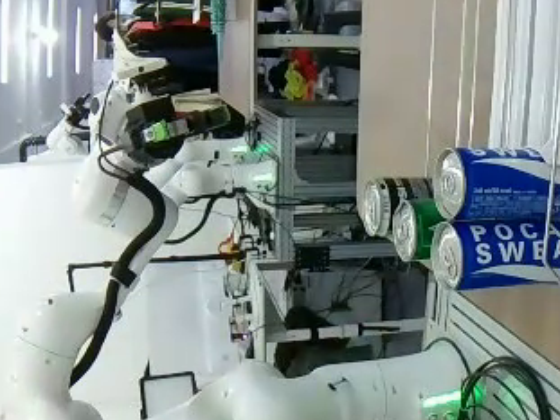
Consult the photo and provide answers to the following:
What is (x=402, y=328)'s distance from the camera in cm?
296.9

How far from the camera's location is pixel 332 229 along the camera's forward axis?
3054 millimetres

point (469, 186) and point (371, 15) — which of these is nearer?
point (469, 186)

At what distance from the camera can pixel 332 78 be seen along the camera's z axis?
451.9cm

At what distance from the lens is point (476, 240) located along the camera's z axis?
44.9cm

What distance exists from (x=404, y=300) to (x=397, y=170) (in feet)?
8.047

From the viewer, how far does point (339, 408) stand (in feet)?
3.182

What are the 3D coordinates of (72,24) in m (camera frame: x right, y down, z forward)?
(-2.016, -1.818, 5.985)

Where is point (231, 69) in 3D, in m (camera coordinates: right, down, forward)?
(-0.229, -0.645, 2.957)

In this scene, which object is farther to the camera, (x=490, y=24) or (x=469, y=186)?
(x=490, y=24)

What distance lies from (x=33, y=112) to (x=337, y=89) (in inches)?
104.25

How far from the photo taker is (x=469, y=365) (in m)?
1.023

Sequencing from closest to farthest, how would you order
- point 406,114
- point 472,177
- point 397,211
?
point 472,177
point 397,211
point 406,114

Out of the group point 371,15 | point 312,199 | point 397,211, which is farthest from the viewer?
point 312,199

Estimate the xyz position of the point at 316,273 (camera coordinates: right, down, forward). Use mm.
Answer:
(181, 319, 3310)

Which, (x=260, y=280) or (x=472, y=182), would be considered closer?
(x=472, y=182)

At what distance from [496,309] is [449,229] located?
9.84 inches

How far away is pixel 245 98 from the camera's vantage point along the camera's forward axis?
2.673 meters

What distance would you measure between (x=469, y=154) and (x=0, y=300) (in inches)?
170.88

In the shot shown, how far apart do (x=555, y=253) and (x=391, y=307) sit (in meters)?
3.007

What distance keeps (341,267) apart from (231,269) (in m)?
0.538

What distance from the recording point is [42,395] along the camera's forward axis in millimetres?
932

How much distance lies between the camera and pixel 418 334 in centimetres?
313.3
